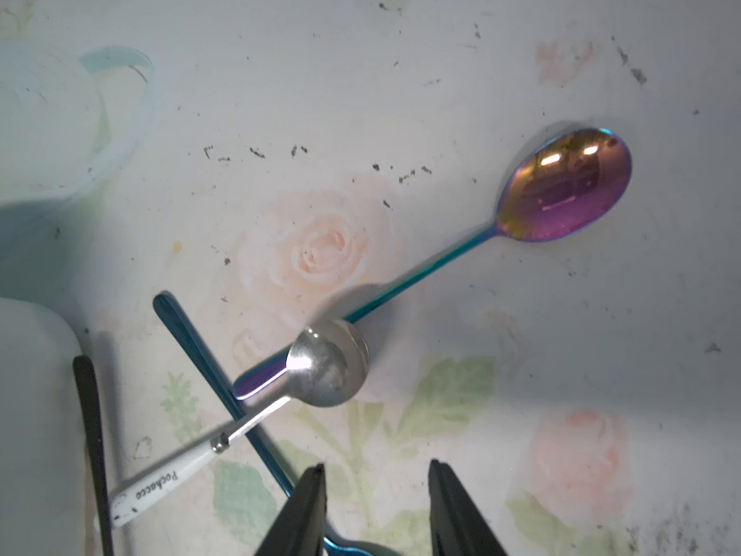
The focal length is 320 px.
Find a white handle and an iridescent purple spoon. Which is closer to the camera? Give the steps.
White handle: at (157, 483), depth ~ 17.2 cm
Iridescent purple spoon: at (571, 181), depth ~ 14.1 cm
Compare the depths: 14.1 < 17.2
Closer: iridescent purple spoon
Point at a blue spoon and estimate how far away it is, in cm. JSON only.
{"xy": [214, 374], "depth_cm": 17.3}
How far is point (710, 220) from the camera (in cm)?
14.5
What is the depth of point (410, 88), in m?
0.17
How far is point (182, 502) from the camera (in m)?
0.17
